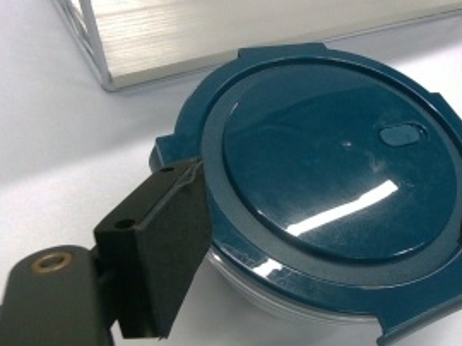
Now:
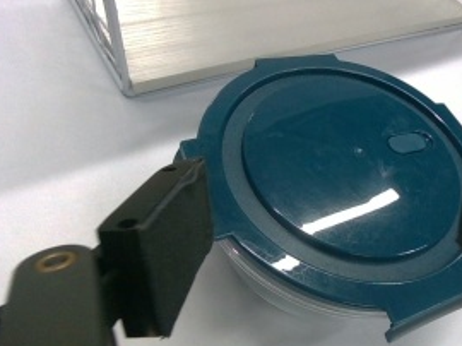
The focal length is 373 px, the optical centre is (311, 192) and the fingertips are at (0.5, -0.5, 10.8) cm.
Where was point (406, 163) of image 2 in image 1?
[398, 157]
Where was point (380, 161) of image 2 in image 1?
[371, 155]
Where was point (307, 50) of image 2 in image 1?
[295, 39]
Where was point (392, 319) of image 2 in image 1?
[384, 326]
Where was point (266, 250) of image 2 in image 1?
[247, 255]
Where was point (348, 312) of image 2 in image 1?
[335, 319]
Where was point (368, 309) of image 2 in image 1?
[358, 315]
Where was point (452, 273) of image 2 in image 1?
[449, 273]
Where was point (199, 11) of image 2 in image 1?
[183, 0]
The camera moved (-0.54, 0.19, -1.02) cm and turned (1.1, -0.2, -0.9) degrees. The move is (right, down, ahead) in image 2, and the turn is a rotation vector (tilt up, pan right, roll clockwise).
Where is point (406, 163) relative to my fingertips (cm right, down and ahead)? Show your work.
In image 1: (398, 157)
Lens distortion: small
Without the rotation = (398, 157) rotated by (-1.1, 0.2, 0.9) degrees = (400, 166)
Disparity in x = 400 - 406 = -6 px, too small to triangulate
Depth by eye ~ 18.4 cm
Right of the camera = (x - centre x) * depth / focal length = (406 - 311) * 18.4 / 373 = 4.7 cm
Down from the camera = (y - centre y) * depth / focal length = (163 - 192) * 18.4 / 373 = -1.4 cm
From the fingertips = (right, down, depth) - fingertips = (4.7, -1.4, 18.4) - (0.5, -0.5, 10.8) = (4.2, -0.9, 7.6) cm
Between the fingers? no
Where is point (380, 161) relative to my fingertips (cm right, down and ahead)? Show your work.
In image 1: (371, 155)
Lens distortion: small
Without the rotation = (371, 155) rotated by (-1.1, 0.2, 0.9) degrees = (373, 163)
Disparity in x = 373 - 380 = -7 px, too small to triangulate
Depth by eye ~ 18.0 cm
Right of the camera = (x - centre x) * depth / focal length = (380 - 311) * 18.0 / 373 = 3.3 cm
Down from the camera = (y - centre y) * depth / focal length = (161 - 192) * 18.0 / 373 = -1.5 cm
From the fingertips = (right, down, depth) - fingertips = (3.3, -1.5, 18.0) - (0.5, -0.5, 10.8) = (2.8, -1.0, 7.2) cm
Between the fingers? no
